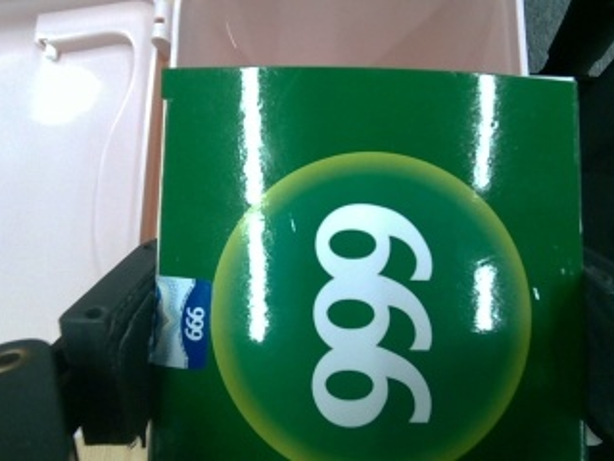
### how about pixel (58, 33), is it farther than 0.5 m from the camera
no

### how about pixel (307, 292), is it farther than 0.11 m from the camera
no

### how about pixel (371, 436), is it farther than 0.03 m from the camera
yes

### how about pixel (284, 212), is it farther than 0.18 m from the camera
no

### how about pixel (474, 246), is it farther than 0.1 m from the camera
no

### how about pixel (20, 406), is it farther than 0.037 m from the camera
yes

